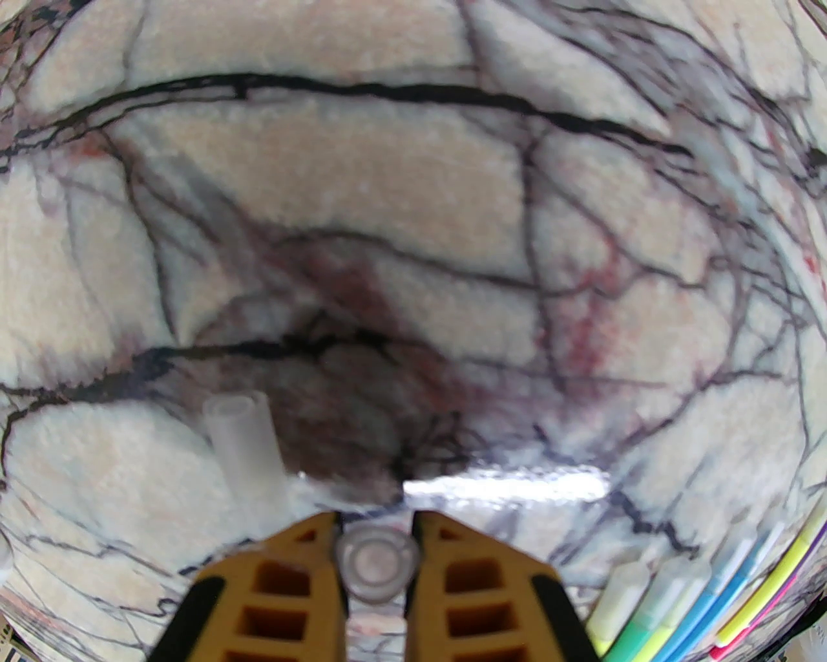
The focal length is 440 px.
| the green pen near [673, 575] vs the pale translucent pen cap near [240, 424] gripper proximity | the pale translucent pen cap |
